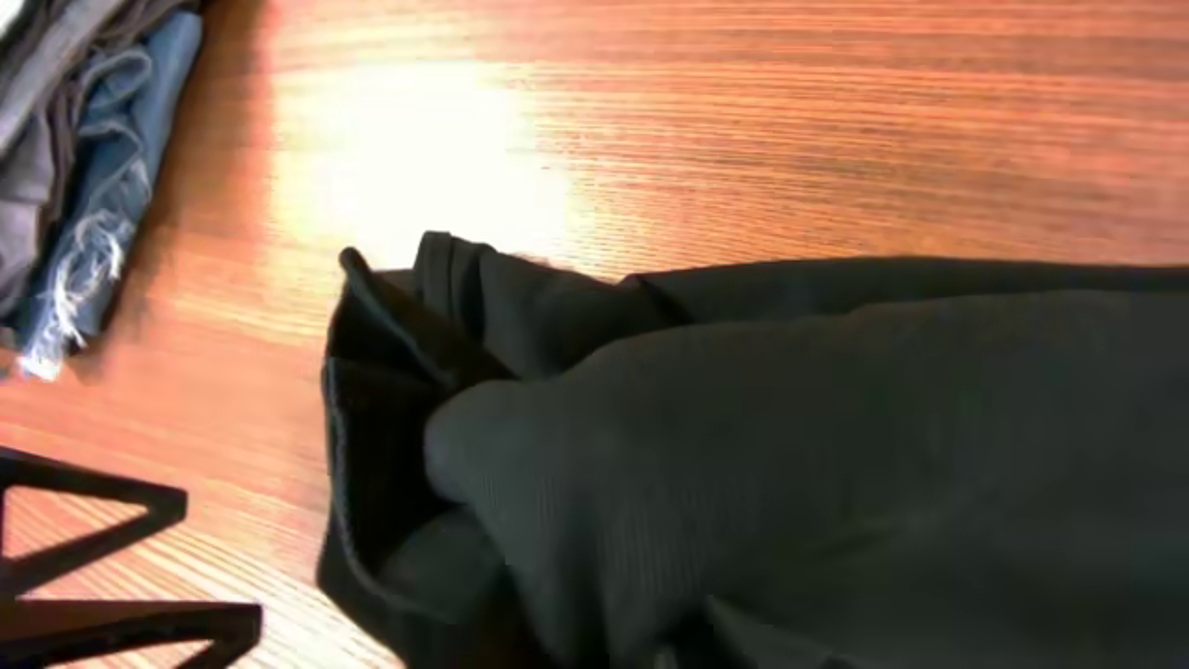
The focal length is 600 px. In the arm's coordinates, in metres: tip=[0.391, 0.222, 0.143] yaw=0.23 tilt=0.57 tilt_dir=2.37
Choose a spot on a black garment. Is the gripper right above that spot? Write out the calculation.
Black garment: pixel (823, 463)
Spot straight below the gripper: (671, 478)
Gap right in the image ≈ 0.037 m
Gap up in the image ≈ 0.002 m
Image right, in the arm's axes = (cos(yaw), sin(yaw)) = (cos(0.23), sin(0.23)) = (0.974, 0.228)
Image up, in the arm's axes = (-sin(yaw), cos(yaw)) = (-0.228, 0.974)
Move = gap right * image right + gap up * image up = 0.037 * (0.974, 0.228) + 0.002 * (-0.228, 0.974) = (0.036, 0.010) m
New position = tip + move = (0.391, 0.222) + (0.036, 0.010) = (0.427, 0.232) m
Length of the move = sqrt(0.036^2 + 0.010^2) = 0.037 m
Lined up (within 0.02 m)? 0.037 >= 0.02, so no
